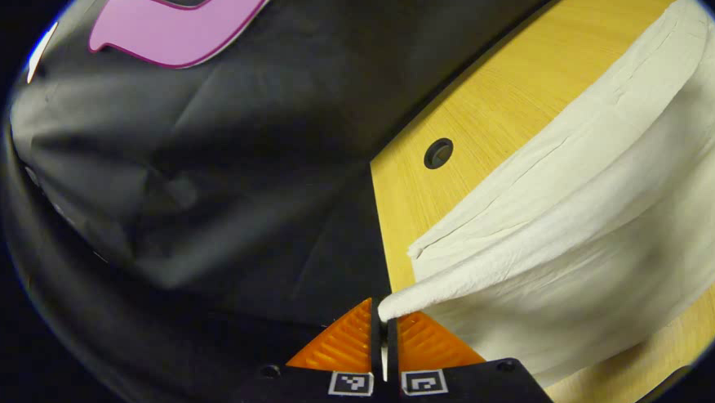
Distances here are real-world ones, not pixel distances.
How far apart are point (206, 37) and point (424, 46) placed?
352 mm

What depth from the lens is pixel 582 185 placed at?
141 millimetres

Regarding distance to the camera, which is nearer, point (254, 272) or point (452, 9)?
point (452, 9)

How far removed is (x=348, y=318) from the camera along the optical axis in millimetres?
116

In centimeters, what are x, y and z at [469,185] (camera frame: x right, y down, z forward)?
(12.5, -2.0, 27.2)

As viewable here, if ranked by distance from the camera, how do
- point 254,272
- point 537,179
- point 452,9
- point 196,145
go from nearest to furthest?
point 537,179 → point 452,9 → point 196,145 → point 254,272

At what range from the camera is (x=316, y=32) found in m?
0.31

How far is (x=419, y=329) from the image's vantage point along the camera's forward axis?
4.05 inches

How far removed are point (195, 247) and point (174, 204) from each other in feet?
0.43

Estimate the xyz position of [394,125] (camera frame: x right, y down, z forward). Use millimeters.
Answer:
(68, -161, 464)

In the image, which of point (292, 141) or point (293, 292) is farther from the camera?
point (293, 292)

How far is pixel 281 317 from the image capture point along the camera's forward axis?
2.321 feet

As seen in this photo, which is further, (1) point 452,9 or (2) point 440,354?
(1) point 452,9

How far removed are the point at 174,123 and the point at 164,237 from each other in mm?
310

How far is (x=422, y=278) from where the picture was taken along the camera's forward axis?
260 millimetres

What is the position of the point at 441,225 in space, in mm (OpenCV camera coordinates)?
(92, 30, 275)

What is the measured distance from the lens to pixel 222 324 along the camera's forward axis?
1.876ft

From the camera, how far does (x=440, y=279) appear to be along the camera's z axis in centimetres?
12.1

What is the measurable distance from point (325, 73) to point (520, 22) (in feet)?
1.27

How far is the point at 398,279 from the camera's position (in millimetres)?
295

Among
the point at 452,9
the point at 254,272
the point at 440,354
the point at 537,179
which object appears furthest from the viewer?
the point at 254,272

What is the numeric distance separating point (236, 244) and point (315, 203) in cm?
22.0

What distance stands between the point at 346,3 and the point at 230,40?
180mm
